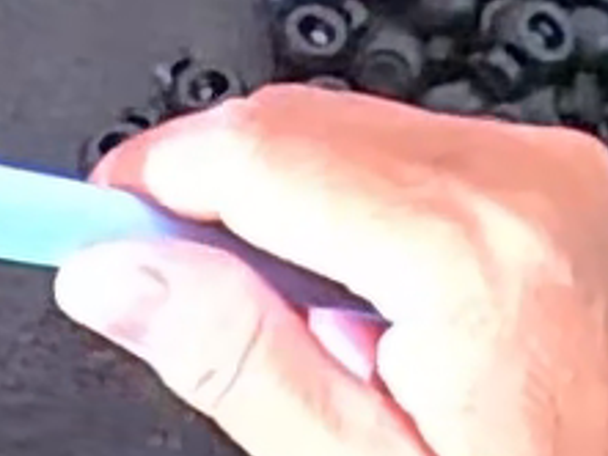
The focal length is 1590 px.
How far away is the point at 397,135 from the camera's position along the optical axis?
243mm

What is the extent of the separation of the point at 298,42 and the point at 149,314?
0.426ft

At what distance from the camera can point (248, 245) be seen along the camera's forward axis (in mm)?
242

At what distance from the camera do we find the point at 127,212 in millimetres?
240

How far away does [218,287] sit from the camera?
237mm

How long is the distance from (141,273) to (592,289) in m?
0.066

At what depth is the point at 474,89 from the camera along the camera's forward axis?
345mm

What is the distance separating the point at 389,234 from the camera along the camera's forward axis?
0.236 metres

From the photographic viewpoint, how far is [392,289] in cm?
23.8

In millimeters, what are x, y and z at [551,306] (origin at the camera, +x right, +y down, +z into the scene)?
(35, 11, 232)

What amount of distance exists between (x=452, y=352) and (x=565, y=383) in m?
0.016

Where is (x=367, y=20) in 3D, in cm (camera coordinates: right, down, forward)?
(1.4, -4.6, 36.0)

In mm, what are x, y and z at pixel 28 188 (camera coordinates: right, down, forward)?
(-41, -6, 233)

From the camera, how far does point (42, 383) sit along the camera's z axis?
319mm

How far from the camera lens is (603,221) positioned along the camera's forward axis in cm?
24.0
